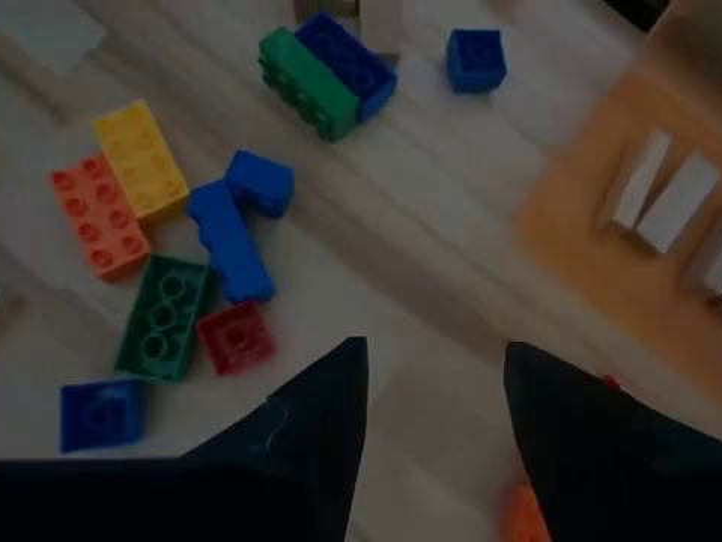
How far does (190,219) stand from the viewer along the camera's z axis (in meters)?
0.291

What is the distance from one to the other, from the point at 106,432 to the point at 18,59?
228 mm

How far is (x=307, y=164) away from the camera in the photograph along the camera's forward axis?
30.5cm

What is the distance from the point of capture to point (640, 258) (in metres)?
0.307

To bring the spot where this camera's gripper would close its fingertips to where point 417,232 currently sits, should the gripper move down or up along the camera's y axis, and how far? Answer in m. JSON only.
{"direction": "up", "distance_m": 0.043}

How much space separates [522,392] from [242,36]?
0.304 meters

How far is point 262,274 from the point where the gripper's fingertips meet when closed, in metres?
0.166

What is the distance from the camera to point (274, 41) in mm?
285

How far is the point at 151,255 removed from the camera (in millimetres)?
263

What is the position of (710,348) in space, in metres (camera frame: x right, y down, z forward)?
(0.227, 0.050, 0.298)

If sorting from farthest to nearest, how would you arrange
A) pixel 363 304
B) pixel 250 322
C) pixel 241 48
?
pixel 241 48 > pixel 363 304 > pixel 250 322

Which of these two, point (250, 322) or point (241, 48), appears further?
point (241, 48)

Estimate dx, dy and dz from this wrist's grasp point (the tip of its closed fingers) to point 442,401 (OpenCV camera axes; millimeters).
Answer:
(30, 57, 175)

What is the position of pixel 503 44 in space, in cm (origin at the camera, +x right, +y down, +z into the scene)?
(9.9, -15.8, 33.2)

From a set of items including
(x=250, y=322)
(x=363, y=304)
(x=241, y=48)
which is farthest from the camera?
(x=241, y=48)

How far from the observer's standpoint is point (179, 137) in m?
0.303

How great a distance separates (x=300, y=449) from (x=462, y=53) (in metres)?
0.300

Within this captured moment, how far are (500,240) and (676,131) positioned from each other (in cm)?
15.8

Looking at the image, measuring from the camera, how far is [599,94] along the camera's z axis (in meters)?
0.330

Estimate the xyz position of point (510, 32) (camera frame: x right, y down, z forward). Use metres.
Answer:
(0.105, -0.167, 0.335)

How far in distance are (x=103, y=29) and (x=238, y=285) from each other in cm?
19.3

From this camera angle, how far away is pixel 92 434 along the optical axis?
24.7 centimetres

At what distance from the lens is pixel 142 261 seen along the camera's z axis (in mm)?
274

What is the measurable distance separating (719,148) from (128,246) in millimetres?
390

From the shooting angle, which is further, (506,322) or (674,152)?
(674,152)

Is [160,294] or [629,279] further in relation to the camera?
[629,279]

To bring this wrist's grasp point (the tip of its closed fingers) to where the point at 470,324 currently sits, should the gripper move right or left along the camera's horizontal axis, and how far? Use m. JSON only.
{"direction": "right", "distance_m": 0.048}
